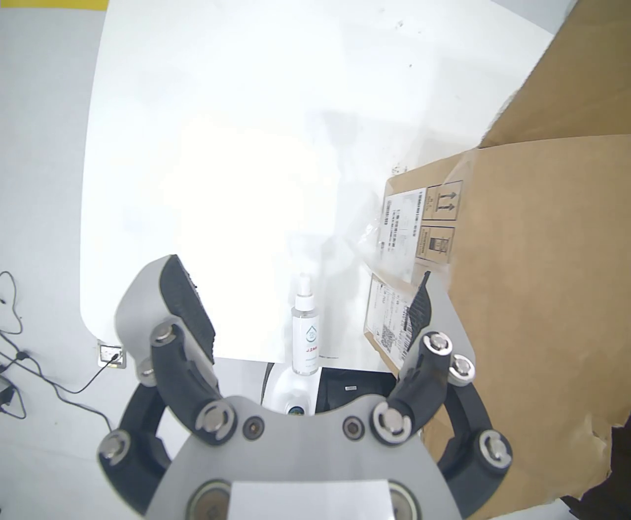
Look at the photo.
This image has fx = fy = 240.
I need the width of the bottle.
Roughly 35 mm.
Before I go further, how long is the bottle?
I'd say 142 mm.
